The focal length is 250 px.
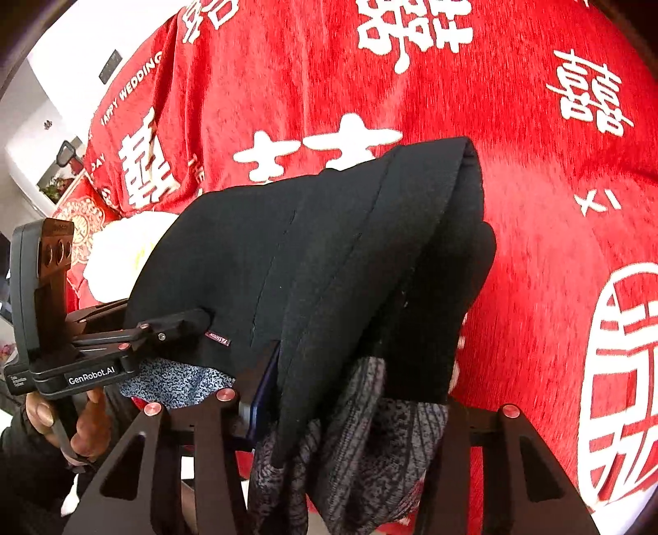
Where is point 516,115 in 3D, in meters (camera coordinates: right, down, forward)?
(0.281, -0.251, 0.247)

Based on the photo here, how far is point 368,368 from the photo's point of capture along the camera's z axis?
7.8cm

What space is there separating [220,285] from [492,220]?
0.270 m

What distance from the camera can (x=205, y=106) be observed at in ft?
1.377

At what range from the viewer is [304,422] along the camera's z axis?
2.89 inches

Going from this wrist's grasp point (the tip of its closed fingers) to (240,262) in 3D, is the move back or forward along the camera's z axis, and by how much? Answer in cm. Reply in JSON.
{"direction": "forward", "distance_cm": 3.8}

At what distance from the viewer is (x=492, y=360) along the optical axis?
0.526 feet

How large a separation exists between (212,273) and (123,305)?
9.1 centimetres

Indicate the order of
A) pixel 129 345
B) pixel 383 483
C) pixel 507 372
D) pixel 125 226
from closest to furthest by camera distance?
1. pixel 383 483
2. pixel 129 345
3. pixel 507 372
4. pixel 125 226

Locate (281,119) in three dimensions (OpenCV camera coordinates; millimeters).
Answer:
(-89, -287, 383)

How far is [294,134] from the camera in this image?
39.5 cm

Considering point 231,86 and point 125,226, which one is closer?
point 231,86

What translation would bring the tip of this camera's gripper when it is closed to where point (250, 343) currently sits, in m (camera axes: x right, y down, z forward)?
(-0.047, -0.001, 0.009)

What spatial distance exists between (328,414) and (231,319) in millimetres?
98

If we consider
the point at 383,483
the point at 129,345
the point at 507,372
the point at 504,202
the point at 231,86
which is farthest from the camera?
the point at 231,86

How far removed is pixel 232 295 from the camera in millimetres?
158

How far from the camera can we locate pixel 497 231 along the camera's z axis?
0.221 meters

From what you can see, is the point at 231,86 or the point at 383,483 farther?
the point at 231,86

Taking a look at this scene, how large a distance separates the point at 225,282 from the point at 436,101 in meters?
0.367

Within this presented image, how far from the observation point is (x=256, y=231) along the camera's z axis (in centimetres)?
17.4

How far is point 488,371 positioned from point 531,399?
0.046 m

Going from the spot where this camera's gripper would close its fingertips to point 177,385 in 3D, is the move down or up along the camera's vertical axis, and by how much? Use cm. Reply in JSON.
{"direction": "down", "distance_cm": 2.9}

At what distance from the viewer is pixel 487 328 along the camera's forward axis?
175 millimetres

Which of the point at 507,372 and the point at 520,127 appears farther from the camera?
the point at 520,127

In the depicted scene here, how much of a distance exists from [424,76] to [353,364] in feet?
1.285

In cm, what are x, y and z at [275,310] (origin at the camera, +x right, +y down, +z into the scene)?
(-3.1, 1.7, 13.7)

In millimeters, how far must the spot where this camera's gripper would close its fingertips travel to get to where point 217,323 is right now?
79
